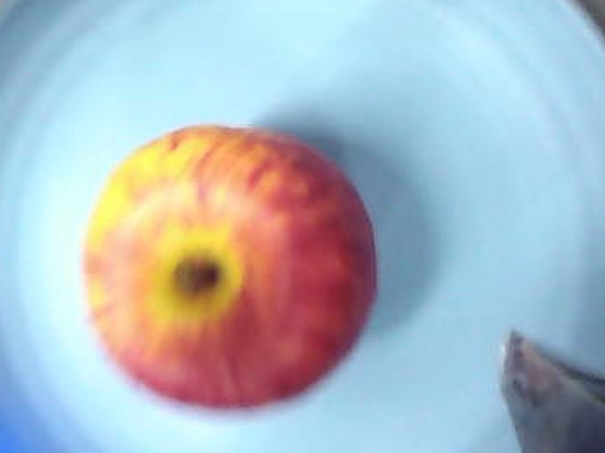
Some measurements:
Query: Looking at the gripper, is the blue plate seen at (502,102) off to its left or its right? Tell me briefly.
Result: The blue plate? right.
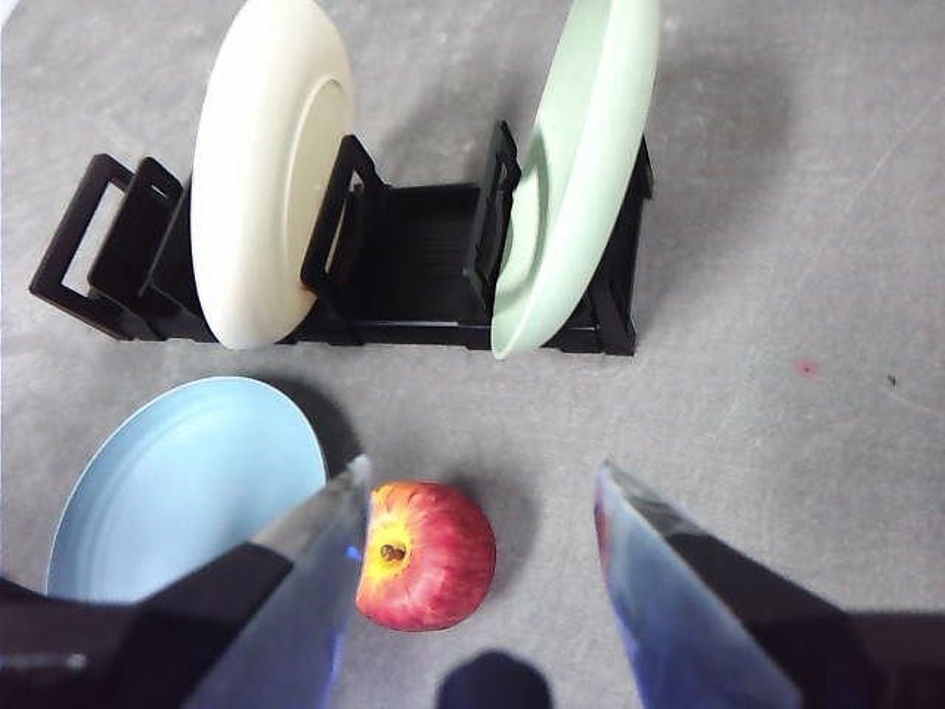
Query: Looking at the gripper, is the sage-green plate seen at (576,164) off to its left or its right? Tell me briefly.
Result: The sage-green plate seen at (576,164)? right.
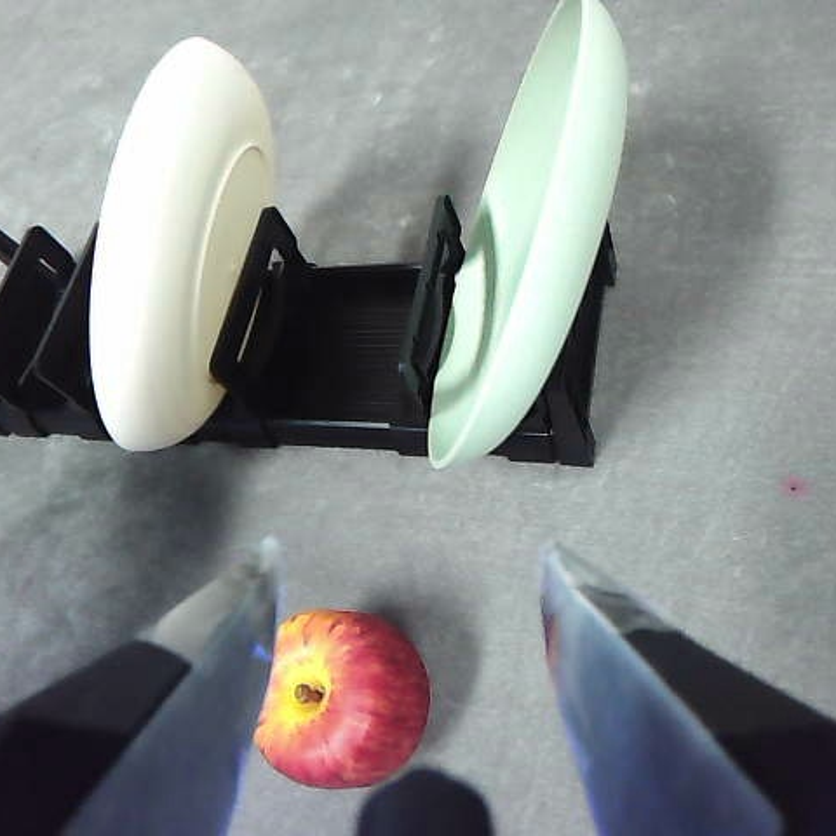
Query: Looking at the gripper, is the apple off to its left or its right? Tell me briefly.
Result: The apple? left.
